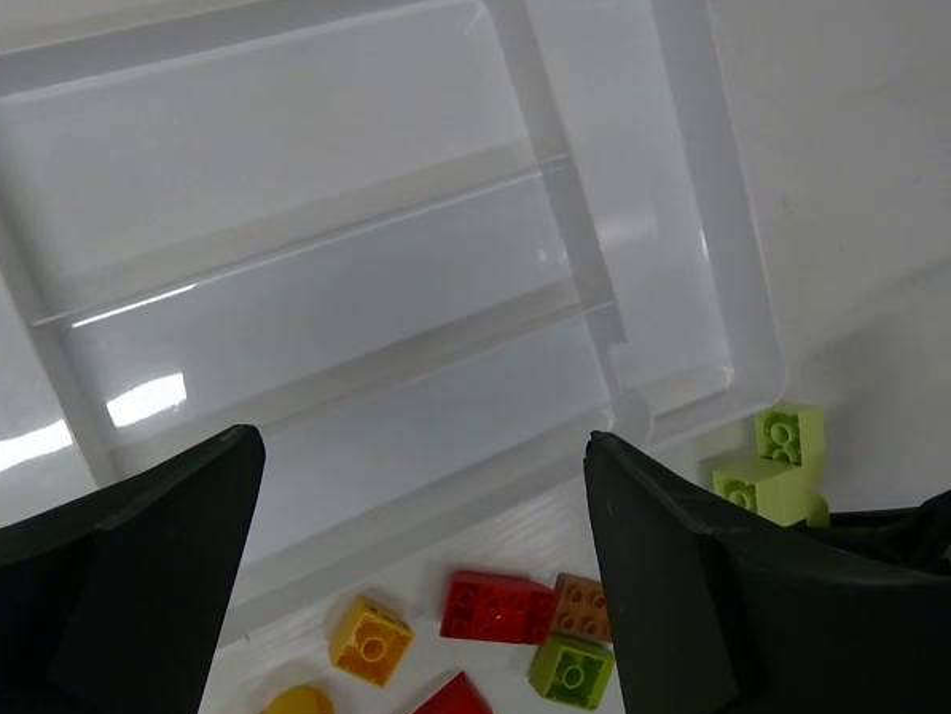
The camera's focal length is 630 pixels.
| Euclidean distance to the yellow brick near <371, 638> from fingertips (metres) | 0.21 |
| fingertips → the white divided plastic tray near <426, 231> (metres) | 0.21 |
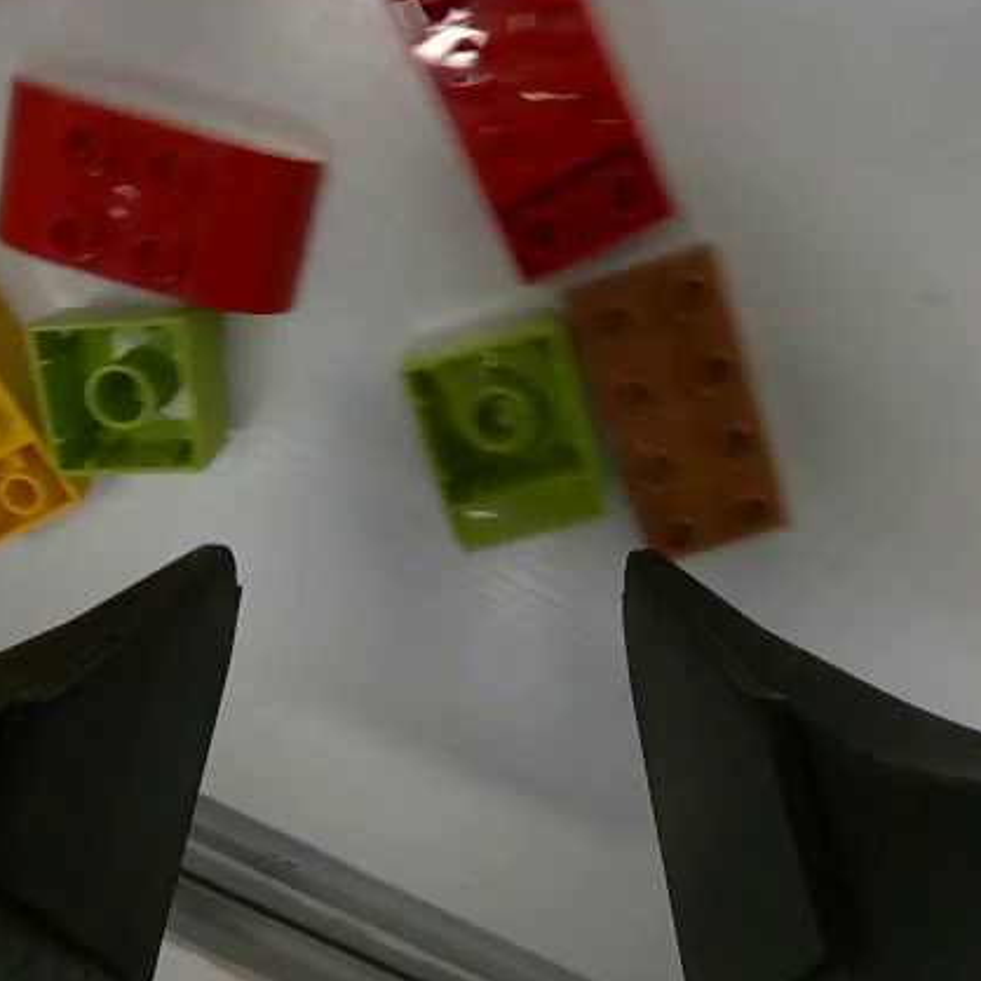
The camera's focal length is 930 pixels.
| Euclidean distance to the brown brick from fingertips (metres) | 0.07 |
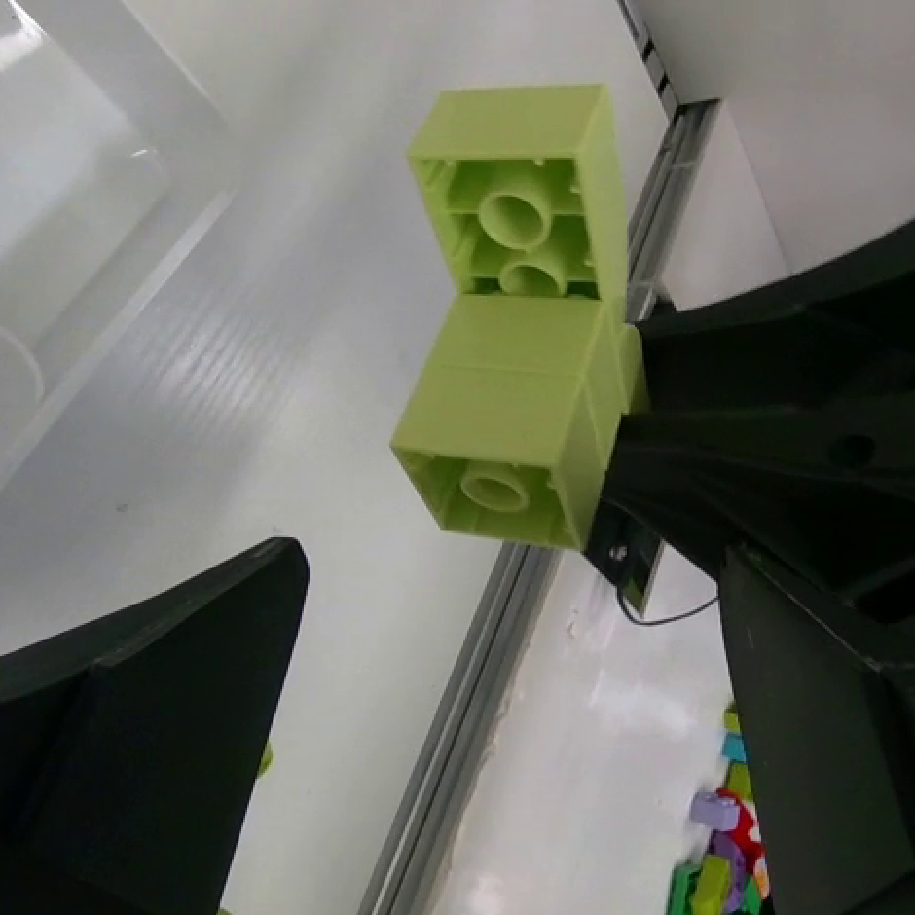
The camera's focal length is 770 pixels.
| Euclidean distance to the white divided plastic tray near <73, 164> from fingertips (metres) | 0.20 |
